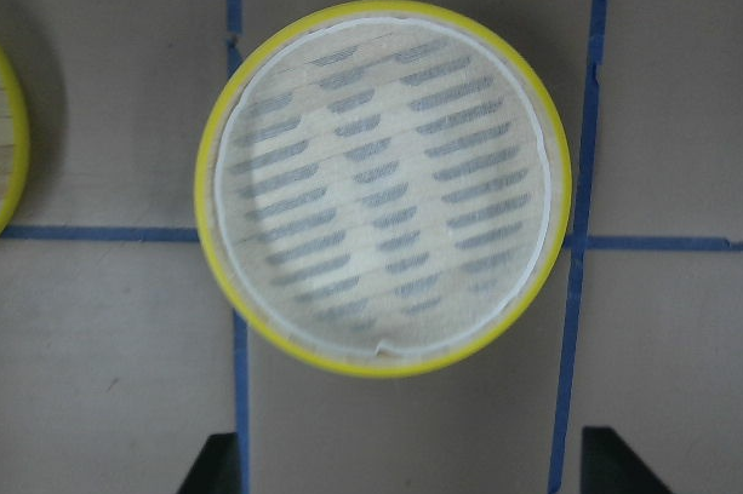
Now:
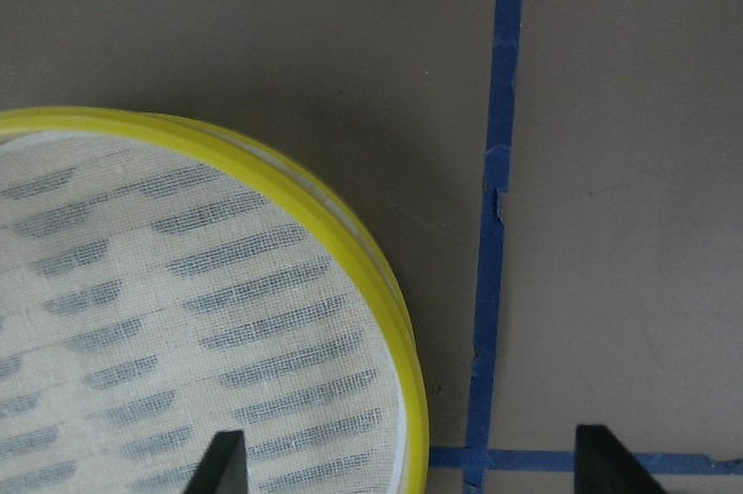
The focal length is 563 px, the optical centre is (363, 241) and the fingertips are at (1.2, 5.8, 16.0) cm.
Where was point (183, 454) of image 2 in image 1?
[412, 224]
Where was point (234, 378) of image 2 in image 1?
[444, 174]
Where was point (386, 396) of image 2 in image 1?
[535, 184]
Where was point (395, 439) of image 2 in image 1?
[541, 212]
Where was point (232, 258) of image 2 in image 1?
[446, 99]
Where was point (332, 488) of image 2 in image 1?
[500, 245]
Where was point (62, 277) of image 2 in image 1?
[347, 112]
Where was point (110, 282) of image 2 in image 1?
[376, 115]
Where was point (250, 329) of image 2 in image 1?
[455, 143]
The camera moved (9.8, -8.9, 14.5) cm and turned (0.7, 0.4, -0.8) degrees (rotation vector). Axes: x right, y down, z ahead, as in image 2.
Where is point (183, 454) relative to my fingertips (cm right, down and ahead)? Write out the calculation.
In image 1: (412, 224)
Lens distortion: small
With the camera's turn undone = (412, 224) rotated by (-0.7, -0.4, 0.8) degrees = (408, 232)
Disparity in x = 408 - 183 = 225 px
Pixels from centre = 408 - 363 = 45 px
Depth = (focal length × move right - pixels from centre × move ahead) / disparity = (563 × 9.8 - 45 × 14.5) / 225 = (5517.4 - 652.5) / 225 = 4864.9 / 225 = 21.6 cm
Right of the camera = (x - centre x) × depth / focal length = (183 - 363) × 21.6 / 563 = -6.9 cm
Down from the camera = (y - centre y) × depth / focal length = (454 - 241) × 21.6 / 563 = 8.2 cm
Offset = (right, down, depth) - fingertips = (-6.9, 8.2, 21.6) - (1.2, 5.8, 16.0) = (-8.1, 2.4, 5.6) cm
Would closing now pinch that exact spot? no
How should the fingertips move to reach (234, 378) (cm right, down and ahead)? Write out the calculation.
In image 1: (444, 174)
Lens distortion: small
With the camera's turn undone = (444, 174) rotated by (-0.7, -0.4, 0.8) degrees = (441, 182)
Disparity in x = 441 - 234 = 207 px
Pixels from centre = 441 - 363 = 78 px
Depth = (focal length × move right - pixels from centre × move ahead) / disparity = (563 × 9.8 - 78 × 14.5) / 207 = (5517.4 - 1131) / 207 = 4386.4 / 207 = 21.2 cm
Right of the camera = (x - centre x) × depth / focal length = (234 - 363) × 21.2 / 563 = -4.9 cm
Down from the camera = (y - centre y) × depth / focal length = (378 - 241) × 21.2 / 563 = 5.2 cm
Offset = (right, down, depth) - fingertips = (-4.9, 5.2, 21.2) - (1.2, 5.8, 16.0) = (-6.1, -0.6, 5.2) cm
Would closing now pinch that exact spot? no
